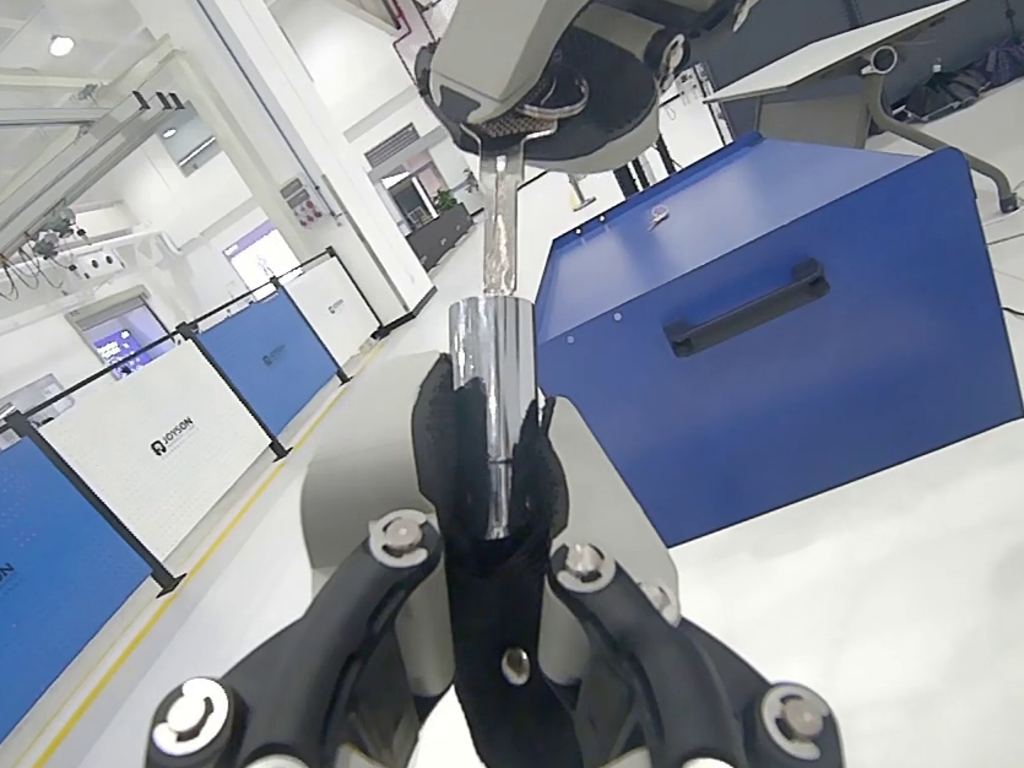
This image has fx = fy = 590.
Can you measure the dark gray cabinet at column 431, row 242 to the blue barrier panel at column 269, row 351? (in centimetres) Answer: 371.8 centimetres
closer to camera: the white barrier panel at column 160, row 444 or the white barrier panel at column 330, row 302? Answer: The white barrier panel at column 160, row 444
